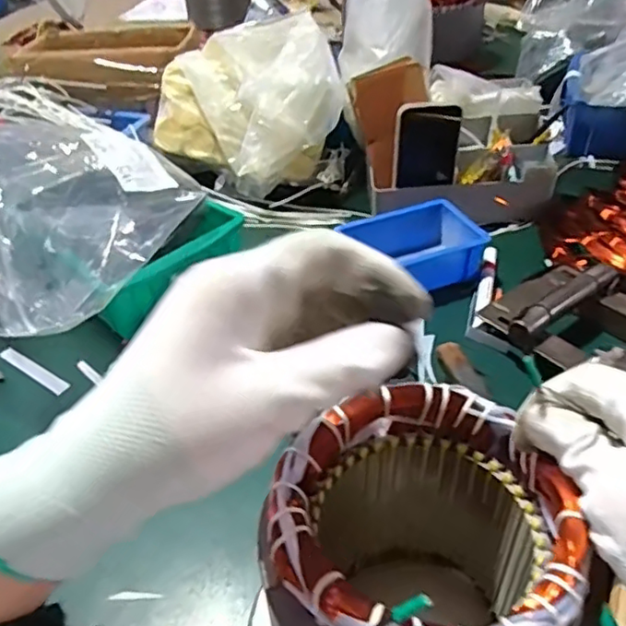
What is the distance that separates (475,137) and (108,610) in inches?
25.82

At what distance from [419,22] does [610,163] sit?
343 millimetres

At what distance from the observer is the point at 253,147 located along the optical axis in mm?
759

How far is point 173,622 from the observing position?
41.3 cm

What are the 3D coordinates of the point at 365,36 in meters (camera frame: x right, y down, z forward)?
(0.066, -0.349, 0.768)

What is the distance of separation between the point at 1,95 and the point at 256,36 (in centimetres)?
41.3

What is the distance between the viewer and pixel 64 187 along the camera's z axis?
673mm

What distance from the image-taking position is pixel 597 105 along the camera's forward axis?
33.30 inches

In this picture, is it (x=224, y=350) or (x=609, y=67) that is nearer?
(x=224, y=350)

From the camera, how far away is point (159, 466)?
202 mm

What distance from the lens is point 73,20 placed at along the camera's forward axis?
1.135m

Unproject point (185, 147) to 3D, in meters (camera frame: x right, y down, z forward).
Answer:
(-0.176, -0.228, 0.839)

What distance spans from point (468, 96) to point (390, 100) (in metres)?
0.125

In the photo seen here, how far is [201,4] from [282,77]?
78.0cm

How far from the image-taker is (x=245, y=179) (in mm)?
823

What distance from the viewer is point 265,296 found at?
218 millimetres

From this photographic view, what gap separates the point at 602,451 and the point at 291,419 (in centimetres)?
13.5

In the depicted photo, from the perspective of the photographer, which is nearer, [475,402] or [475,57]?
[475,402]

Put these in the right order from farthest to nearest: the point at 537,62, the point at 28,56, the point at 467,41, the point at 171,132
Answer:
the point at 467,41 → the point at 537,62 → the point at 28,56 → the point at 171,132

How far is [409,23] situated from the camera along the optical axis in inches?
29.53

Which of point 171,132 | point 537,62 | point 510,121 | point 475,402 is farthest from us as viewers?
point 537,62

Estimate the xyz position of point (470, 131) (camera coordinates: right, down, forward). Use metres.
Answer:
(0.200, -0.230, 0.770)

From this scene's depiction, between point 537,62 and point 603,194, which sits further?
point 537,62
